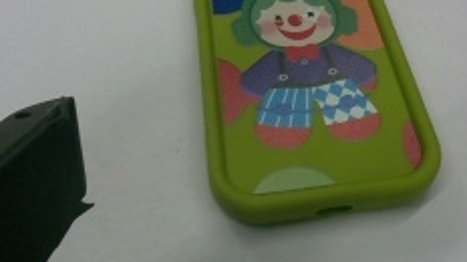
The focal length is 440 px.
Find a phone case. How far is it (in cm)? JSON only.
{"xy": [323, 142], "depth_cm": 14.5}
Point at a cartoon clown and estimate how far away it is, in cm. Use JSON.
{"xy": [310, 75], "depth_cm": 15.9}
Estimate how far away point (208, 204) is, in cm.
14.6
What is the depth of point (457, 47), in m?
0.181
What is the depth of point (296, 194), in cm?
13.5
